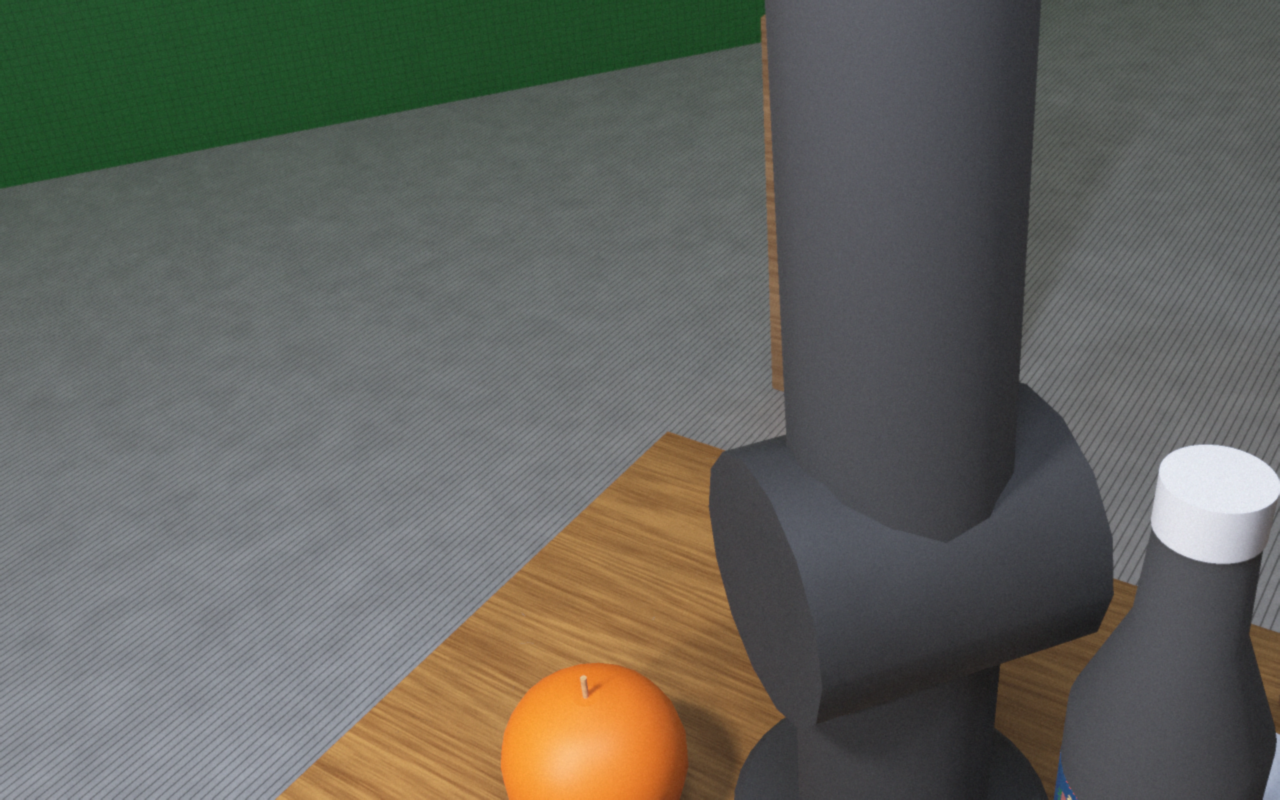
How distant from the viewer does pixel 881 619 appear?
0.397 m

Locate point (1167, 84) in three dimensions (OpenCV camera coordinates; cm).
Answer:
(111.9, -66.9, 283.6)

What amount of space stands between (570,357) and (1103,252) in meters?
0.925

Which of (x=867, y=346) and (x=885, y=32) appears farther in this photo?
(x=867, y=346)

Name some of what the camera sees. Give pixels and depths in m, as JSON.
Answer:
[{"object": "bottle", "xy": [1182, 649], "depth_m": 0.374}]

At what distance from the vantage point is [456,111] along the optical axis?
3.038 m

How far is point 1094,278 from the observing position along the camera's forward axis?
2.197m

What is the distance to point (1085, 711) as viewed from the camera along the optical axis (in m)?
0.404

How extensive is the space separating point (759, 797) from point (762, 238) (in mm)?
1944

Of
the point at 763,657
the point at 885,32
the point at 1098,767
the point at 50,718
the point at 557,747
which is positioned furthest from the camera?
the point at 50,718

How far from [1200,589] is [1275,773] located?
234 mm

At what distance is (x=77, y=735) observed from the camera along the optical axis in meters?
1.536

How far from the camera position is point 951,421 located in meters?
0.379

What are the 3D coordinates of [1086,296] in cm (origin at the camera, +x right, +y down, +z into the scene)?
(71.9, -16.7, 215.3)

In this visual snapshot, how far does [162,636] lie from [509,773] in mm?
1266

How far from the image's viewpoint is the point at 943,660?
1.353ft

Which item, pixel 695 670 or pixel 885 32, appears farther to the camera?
pixel 695 670

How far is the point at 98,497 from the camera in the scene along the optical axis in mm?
1917
